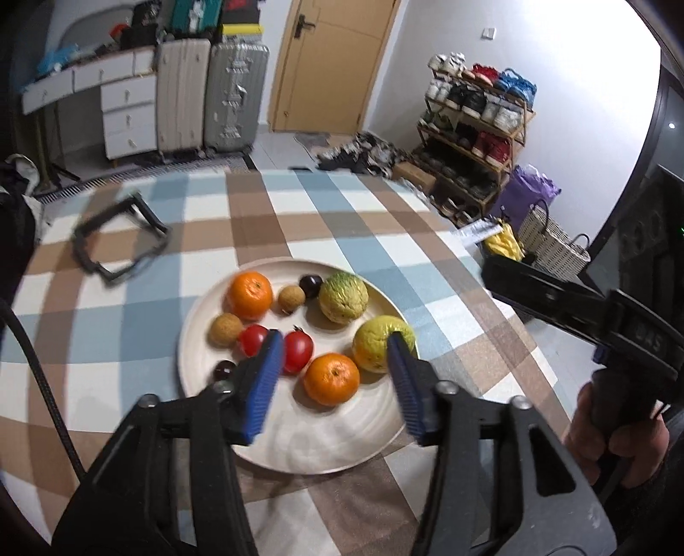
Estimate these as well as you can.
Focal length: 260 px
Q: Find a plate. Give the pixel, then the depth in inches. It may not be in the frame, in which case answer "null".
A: x=299, y=445, 7.2 inches
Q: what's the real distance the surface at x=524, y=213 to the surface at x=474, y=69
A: 45.9 inches
